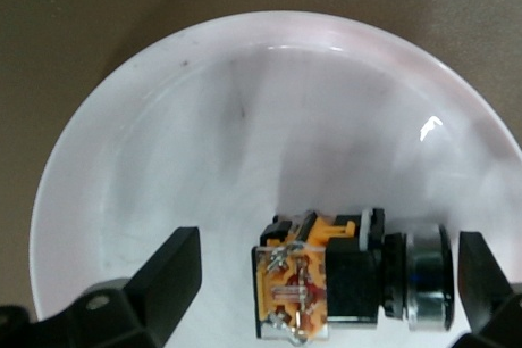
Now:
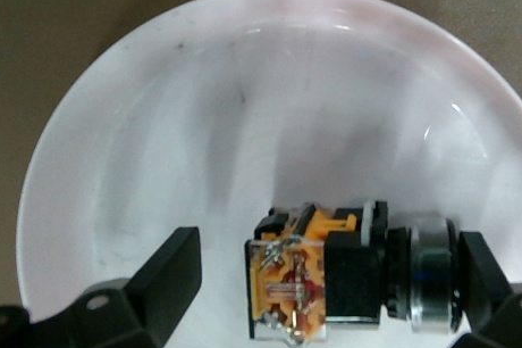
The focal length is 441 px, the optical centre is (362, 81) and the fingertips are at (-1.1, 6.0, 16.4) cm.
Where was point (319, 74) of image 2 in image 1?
[316, 92]
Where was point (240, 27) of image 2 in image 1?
[241, 48]
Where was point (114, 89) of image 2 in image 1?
[122, 103]
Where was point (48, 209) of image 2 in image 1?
[59, 215]
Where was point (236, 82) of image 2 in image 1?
[237, 98]
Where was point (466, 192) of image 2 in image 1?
[454, 203]
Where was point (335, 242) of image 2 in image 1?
[335, 247]
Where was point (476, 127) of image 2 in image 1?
[462, 145]
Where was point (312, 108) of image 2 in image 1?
[309, 123]
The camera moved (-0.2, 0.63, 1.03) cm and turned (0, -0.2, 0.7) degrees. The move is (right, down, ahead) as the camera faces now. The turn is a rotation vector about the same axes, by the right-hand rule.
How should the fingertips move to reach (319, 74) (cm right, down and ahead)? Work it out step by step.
Match in image 1: (316, 92)
Lens distortion: small
With the camera's turn undone = (316, 92) rotated by (0, 0.2, -0.7) degrees = (318, 93)
Parallax in y = 93 − 74 = 19 px
Pixels from centre = 93 − 81 = 12 px
Depth = (focal length × move down − pixels from centre × move ahead) / parallax = (441 × 0.63 − 12 × 1.03) / 19 = (277.83 − 12.36) / 19 = 265.47 / 19 = 14.0 cm
Right of the camera = (x − centre x) × depth / focal length = (319 − 362) × 14.0 / 441 = -1.4 cm
Down from the camera = (y − centre y) × depth / focal length = (74 − 81) × 14.0 / 441 = -0.2 cm
From the fingertips = (right, down, depth) − fingertips = (-1.4, -0.2, 14.0) − (-1.1, 6.0, 16.4) = (-0.3, -6.2, -2.4) cm
Between the fingers? no
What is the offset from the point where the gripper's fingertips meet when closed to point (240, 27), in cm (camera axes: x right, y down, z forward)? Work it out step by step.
Match in image 1: (241, 48)
Lens distortion: small
With the camera's turn undone = (241, 48) rotated by (0, 0.2, -0.7) degrees = (242, 50)
Parallax in y = 50 − 27 = 23 px
Pixels from centre = 50 − 81 = -31 px
Depth = (focal length × move down − pixels from centre × move ahead) / parallax = (441 × 0.63 − (-31) × 1.03) / 23 = (277.83 − (-31.93)) / 23 = 309.76 / 23 = 13.5 cm
Right of the camera = (x − centre x) × depth / focal length = (240 − 362) × 13.5 / 441 = -3.7 cm
Down from the camera = (y − centre y) × depth / focal length = (27 − 81) × 13.5 / 441 = -1.7 cm
From the fingertips = (right, down, depth) − fingertips = (-3.7, -1.7, 13.5) − (-1.1, 6.0, 16.4) = (-2.6, -7.7, -2.9) cm
Between the fingers? no
